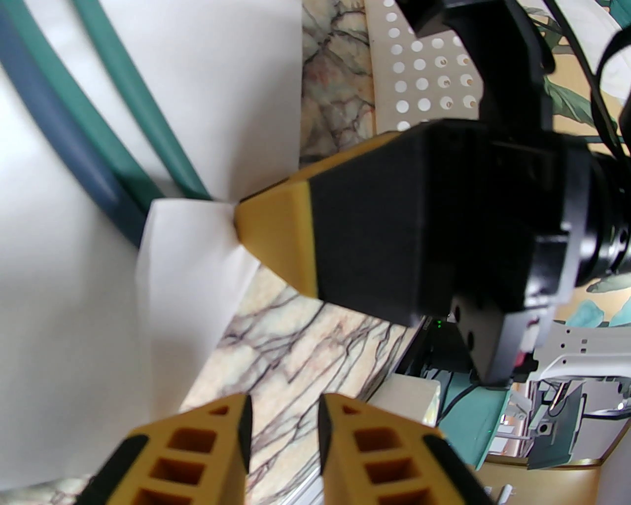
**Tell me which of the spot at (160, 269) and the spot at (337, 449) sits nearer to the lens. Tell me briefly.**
The spot at (337, 449) is the nearer one.

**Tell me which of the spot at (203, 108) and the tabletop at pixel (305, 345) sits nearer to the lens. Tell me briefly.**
The spot at (203, 108) is the nearer one.

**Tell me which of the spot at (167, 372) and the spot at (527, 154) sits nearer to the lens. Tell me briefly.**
The spot at (527, 154) is the nearer one.

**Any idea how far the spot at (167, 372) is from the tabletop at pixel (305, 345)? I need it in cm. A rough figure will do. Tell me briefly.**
approx 8 centimeters

